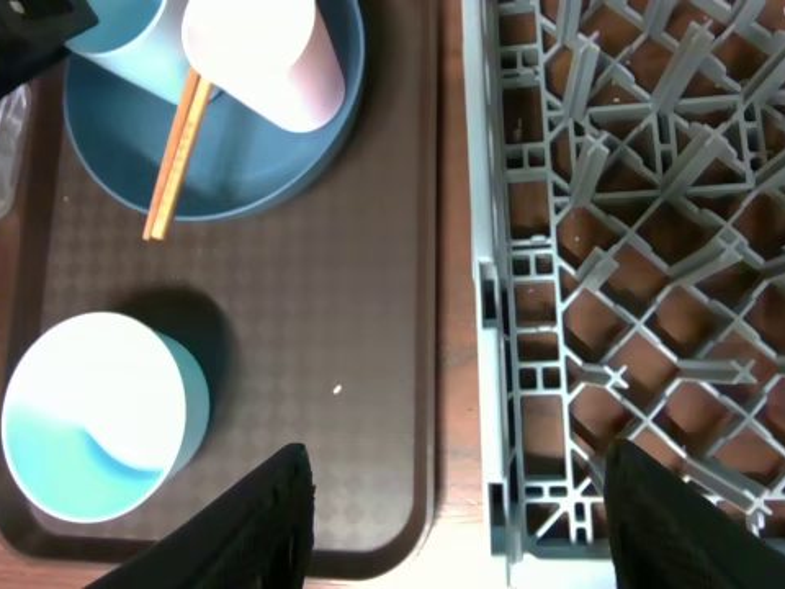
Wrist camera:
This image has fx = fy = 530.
Query: What's the z-distance of the brown tray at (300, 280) from the camera?
A) 0.550 m
B) 1.358 m
C) 0.864 m
D) 0.350 m
Result: D
Query: From the jaws, how far left or right is the brown tray?
A) 0.098 m to the left
B) 0.098 m to the right
Result: A
Query: In the direction the gripper is pointing, how far off is the light-blue cup at (103, 414)?
A) 0.213 m
B) 0.420 m
Result: A
Query: does the gripper need to shift right to line up with the light-blue cup at (103, 414)
A) Yes
B) No
Result: B
